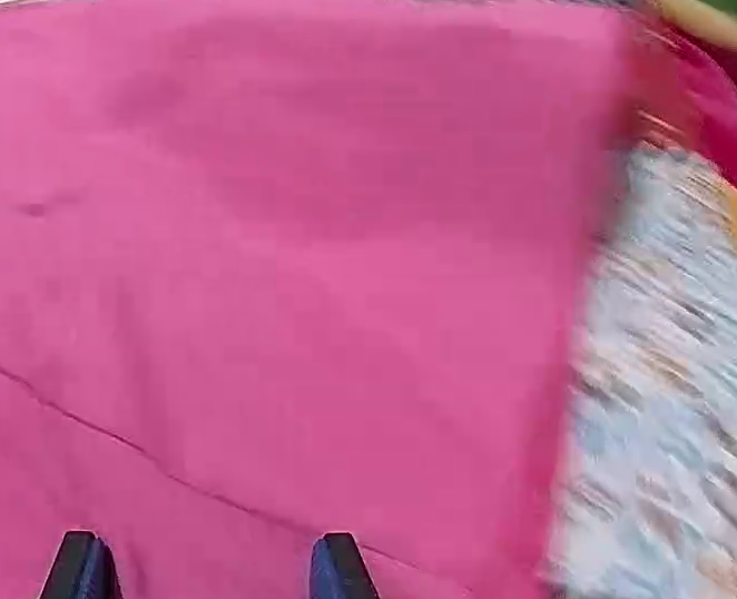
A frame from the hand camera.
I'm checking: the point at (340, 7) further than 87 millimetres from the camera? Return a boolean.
True
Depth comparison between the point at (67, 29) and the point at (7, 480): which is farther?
The farther one is the point at (67, 29).
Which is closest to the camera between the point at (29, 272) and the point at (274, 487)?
That's the point at (274, 487).
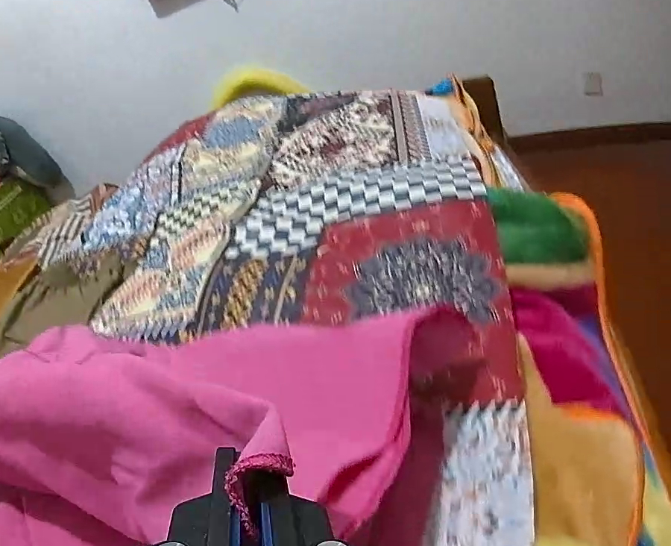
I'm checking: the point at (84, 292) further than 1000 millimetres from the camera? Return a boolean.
False
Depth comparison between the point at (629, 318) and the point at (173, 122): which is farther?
The farther one is the point at (173, 122).
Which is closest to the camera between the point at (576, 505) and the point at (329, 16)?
That's the point at (576, 505).
